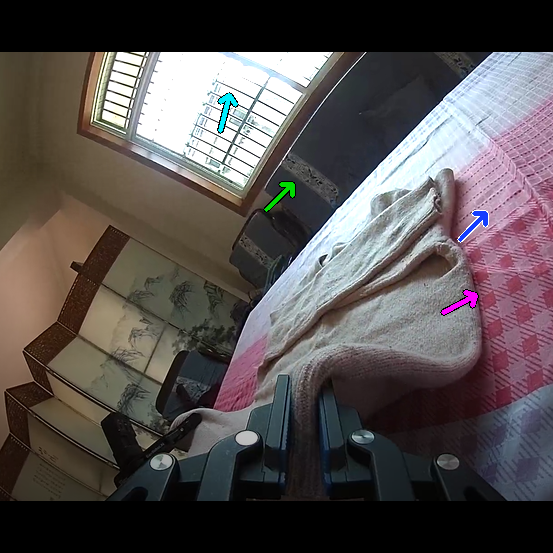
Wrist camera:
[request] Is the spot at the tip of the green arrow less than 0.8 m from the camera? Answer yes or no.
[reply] No.
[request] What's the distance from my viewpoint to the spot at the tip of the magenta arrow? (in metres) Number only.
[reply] 0.17
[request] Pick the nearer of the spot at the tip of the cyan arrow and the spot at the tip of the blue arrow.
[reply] spot at the tip of the blue arrow
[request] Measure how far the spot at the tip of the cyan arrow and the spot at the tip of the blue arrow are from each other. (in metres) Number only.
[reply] 1.89
